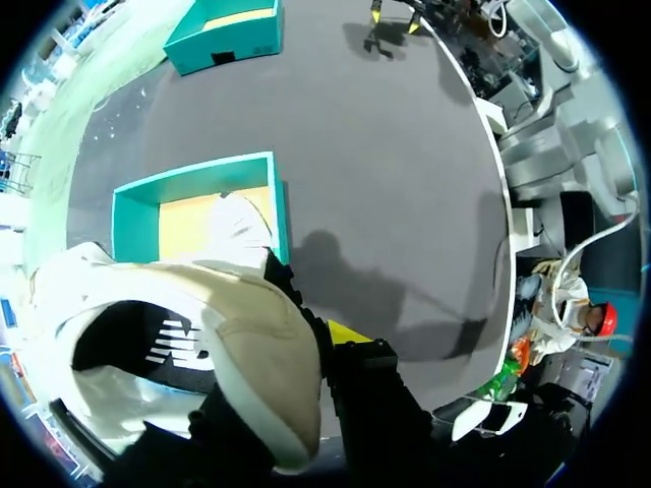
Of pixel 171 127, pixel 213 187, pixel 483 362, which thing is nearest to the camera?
pixel 213 187

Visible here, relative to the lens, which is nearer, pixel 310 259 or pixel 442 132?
pixel 310 259

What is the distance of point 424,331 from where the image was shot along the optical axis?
0.412 meters

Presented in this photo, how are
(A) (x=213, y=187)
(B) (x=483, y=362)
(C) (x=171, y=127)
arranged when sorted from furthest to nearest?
(B) (x=483, y=362) > (C) (x=171, y=127) > (A) (x=213, y=187)

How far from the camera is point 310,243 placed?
0.401 m

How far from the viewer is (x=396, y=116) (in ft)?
1.388

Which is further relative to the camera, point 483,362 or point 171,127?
point 483,362

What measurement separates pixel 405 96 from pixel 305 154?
32.3 cm

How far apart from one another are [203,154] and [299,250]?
296mm

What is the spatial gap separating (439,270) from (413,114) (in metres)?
0.383

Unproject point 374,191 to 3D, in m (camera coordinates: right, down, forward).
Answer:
(0.115, -0.101, 0.412)

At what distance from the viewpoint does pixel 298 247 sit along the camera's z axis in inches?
15.71

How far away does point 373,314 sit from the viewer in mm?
405

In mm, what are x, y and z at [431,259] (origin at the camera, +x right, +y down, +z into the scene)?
(247, 38, 416)

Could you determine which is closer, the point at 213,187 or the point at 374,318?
the point at 213,187

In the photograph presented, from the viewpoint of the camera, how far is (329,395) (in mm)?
395

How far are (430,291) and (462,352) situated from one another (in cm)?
23.1

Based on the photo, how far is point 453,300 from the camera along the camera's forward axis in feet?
1.371

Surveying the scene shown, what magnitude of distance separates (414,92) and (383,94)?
10.3 cm

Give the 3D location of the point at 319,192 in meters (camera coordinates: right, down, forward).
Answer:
(0.005, -0.095, 0.405)

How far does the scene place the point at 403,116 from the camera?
42.4 centimetres

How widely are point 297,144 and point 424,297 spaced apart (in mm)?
418

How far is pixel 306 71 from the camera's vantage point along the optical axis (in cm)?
41.3
